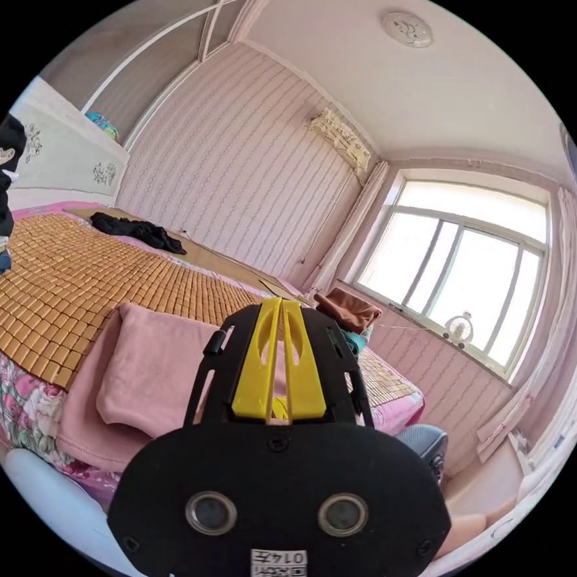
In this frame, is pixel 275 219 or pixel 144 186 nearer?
pixel 144 186

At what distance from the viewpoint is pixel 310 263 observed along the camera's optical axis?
271.0 cm

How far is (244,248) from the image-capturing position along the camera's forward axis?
2227 mm

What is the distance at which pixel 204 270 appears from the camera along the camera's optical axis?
3.565ft

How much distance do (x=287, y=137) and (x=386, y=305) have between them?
2400mm

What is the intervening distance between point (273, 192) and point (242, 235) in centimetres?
65.9

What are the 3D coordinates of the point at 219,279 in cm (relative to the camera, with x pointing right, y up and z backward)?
(-42.2, 5.9, -108.4)

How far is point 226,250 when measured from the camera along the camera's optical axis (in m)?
2.130

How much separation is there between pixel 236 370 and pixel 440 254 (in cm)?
246.9

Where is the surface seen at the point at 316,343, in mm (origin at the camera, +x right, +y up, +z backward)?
(14, -27, -87)

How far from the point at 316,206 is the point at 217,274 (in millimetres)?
1868

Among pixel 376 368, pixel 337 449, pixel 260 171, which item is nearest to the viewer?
pixel 337 449

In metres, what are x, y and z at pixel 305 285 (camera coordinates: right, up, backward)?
(0.252, 0.050, -2.710)

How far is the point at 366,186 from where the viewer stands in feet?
8.310

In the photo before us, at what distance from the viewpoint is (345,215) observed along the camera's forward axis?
2.671 meters

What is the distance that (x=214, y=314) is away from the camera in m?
0.633

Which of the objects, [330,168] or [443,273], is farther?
[330,168]

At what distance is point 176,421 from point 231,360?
0.736 ft

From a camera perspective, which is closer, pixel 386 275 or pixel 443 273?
pixel 443 273

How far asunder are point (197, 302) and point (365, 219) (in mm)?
2609

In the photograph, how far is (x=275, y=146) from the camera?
192.4cm

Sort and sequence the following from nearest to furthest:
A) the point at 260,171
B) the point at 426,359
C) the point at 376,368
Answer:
1. the point at 376,368
2. the point at 426,359
3. the point at 260,171

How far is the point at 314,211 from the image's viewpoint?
2.454m
